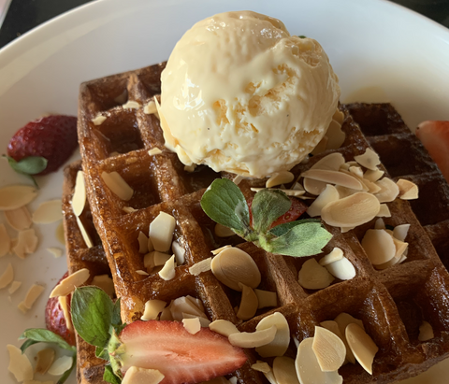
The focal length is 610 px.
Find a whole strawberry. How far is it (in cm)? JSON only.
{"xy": [44, 143], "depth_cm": 25.7}
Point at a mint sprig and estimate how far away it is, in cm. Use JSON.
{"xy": [263, 219], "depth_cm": 17.7}
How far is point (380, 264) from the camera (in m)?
0.19
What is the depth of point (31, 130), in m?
0.26
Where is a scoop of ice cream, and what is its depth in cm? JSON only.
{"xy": [245, 95], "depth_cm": 17.3}
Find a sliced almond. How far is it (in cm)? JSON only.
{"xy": [351, 210], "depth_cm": 18.6}
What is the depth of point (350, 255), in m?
0.18
